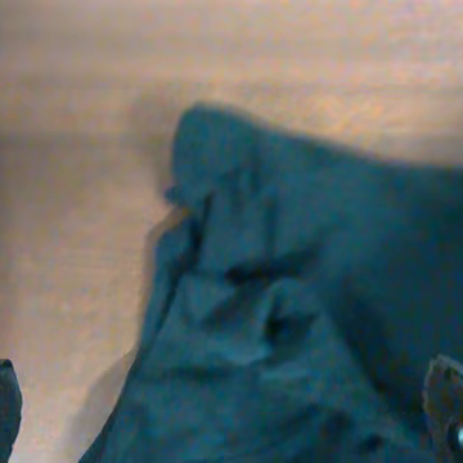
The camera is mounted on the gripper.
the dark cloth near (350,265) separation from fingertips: 19.4 cm
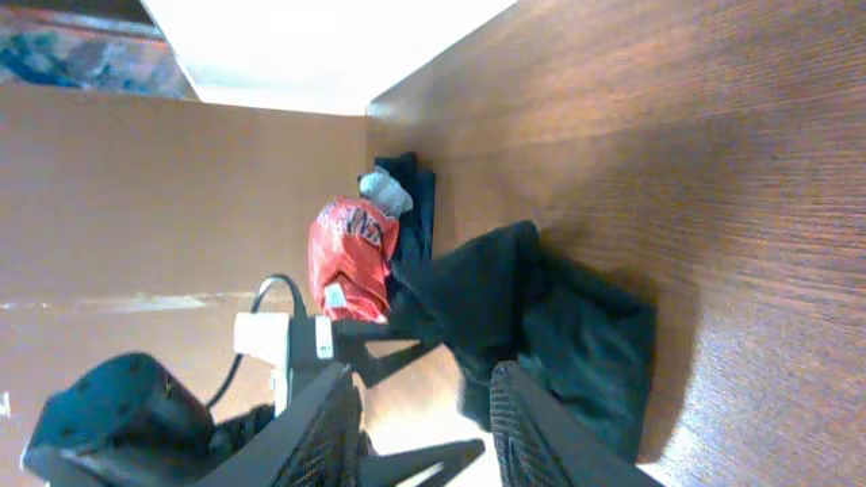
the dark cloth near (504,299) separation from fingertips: 28.4 cm
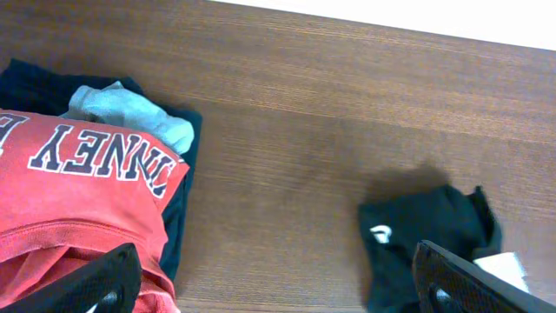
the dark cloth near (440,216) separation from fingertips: 31.4 cm
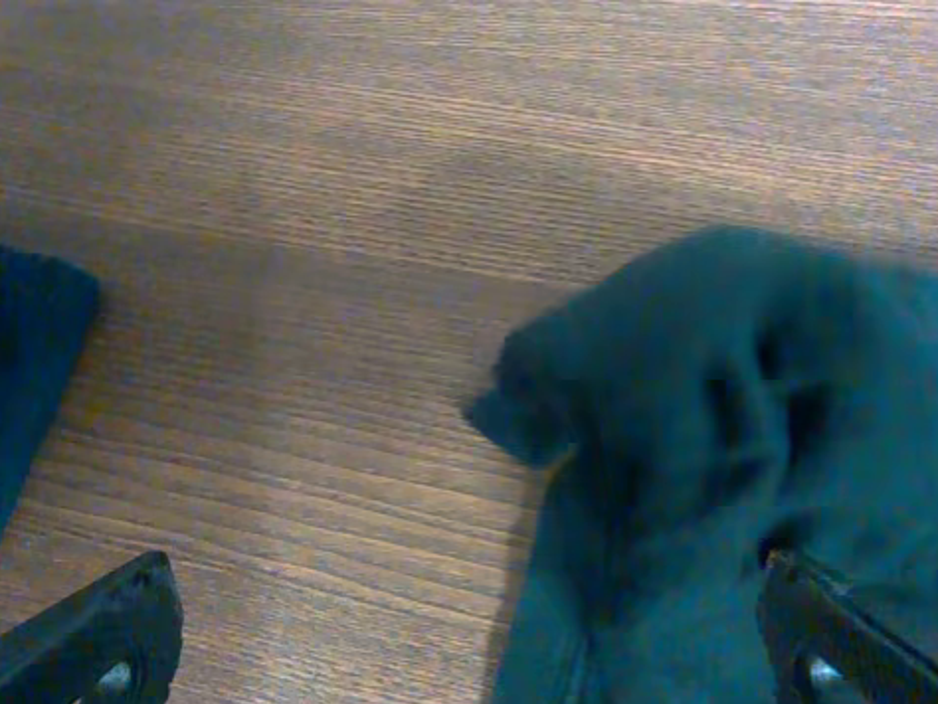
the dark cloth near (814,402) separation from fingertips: 13.1 cm
